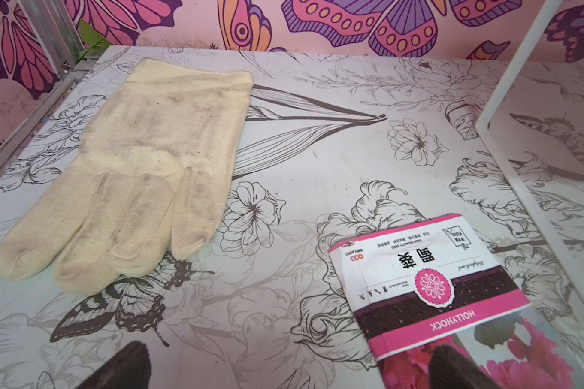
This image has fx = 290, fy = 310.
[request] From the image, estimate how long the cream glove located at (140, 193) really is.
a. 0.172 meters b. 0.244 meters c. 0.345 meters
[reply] b
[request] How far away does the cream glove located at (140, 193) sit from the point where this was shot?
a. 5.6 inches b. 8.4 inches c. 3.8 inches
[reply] b
